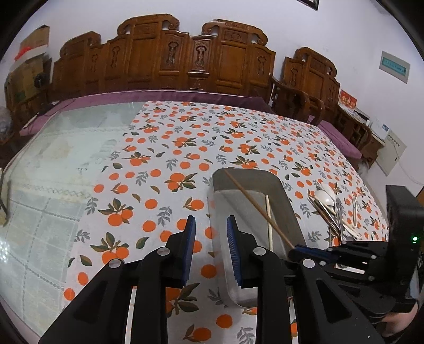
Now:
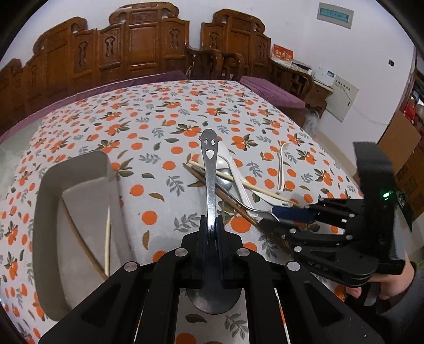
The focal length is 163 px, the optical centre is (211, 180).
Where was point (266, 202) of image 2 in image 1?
[348, 232]
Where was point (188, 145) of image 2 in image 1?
[306, 182]
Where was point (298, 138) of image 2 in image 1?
[362, 191]
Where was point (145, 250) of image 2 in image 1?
hidden
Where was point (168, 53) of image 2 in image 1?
[253, 79]
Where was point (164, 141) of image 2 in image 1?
[291, 174]
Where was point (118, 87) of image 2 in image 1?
[206, 98]
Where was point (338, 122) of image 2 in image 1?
[384, 176]
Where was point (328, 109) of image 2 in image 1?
[378, 162]
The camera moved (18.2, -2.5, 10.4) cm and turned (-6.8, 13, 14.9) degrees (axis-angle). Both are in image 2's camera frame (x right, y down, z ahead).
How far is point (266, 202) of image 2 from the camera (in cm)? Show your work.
Same point in image 1: (348, 232)
Lens distortion: too large to triangulate
Depth by eye ≈ 23.6 cm
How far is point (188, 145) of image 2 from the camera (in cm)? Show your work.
Same point in image 1: (306, 182)
Lens distortion: too large to triangulate
Depth by eye ≈ 29.4 cm
